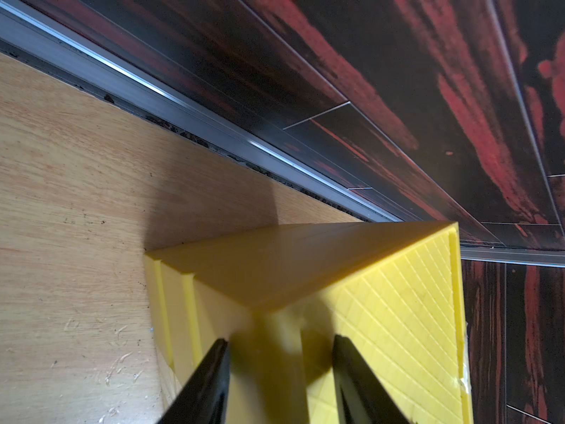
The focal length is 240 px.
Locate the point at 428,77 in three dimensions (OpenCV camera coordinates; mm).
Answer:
(113, -98, 188)

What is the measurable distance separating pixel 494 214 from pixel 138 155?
56.7 cm

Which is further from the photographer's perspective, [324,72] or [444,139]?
[444,139]

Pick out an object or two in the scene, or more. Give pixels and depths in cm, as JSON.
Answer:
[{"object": "metal rail", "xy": [187, 110], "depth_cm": 30.3}]

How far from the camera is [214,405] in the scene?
0.073 meters

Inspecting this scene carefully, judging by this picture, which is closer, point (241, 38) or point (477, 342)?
point (241, 38)

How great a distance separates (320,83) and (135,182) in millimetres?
210

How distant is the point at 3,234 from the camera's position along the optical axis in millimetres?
187

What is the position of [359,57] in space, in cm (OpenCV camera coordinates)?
(5.9, -11.1, 18.5)

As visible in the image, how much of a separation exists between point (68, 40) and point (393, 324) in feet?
1.155

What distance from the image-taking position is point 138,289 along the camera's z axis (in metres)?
0.244

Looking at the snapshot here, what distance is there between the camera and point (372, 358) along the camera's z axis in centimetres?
10.9

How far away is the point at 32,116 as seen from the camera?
7.96 inches

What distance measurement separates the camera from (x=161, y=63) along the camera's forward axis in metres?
0.246

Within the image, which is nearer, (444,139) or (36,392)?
(36,392)

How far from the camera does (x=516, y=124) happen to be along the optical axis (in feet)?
0.709

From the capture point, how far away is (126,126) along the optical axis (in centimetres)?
24.5

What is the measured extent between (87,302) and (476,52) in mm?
363
